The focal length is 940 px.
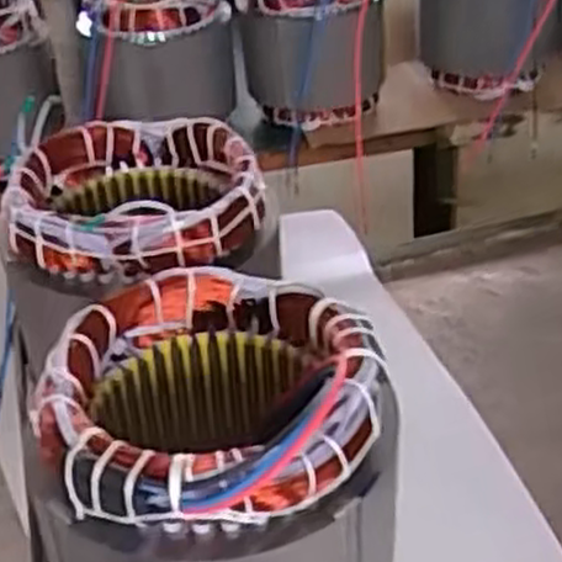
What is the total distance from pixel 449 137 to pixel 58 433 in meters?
0.794

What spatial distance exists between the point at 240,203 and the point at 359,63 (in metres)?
0.582

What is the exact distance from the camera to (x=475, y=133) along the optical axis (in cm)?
109.4

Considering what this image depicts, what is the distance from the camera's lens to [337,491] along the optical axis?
0.366 metres

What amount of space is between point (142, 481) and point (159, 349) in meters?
0.121

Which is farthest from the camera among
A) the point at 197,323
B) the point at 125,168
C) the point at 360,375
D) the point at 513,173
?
the point at 513,173

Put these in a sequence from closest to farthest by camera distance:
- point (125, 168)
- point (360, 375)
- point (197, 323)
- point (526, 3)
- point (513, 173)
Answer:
point (360, 375) → point (197, 323) → point (125, 168) → point (526, 3) → point (513, 173)

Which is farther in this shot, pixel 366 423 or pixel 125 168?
pixel 125 168

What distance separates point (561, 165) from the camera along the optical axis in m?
1.150

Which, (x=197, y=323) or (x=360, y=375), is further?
(x=197, y=323)

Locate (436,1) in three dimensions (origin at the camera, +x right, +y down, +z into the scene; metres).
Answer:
(0.183, -0.327, 1.096)

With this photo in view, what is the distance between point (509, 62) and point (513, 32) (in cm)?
3.9

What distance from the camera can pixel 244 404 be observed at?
0.451 meters

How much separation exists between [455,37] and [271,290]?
0.757 m

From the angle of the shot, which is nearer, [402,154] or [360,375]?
[360,375]

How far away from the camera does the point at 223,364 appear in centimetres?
45.6

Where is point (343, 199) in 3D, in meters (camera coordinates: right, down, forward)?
(0.072, -0.095, 1.091)

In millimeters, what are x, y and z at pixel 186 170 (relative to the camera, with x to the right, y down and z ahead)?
(-59, -70, 598)

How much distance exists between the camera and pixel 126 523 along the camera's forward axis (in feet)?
1.148

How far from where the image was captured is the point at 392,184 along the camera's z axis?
1089 mm

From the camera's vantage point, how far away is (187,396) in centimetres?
45.3

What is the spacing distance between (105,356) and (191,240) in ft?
0.298

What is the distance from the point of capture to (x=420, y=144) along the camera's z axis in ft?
3.568
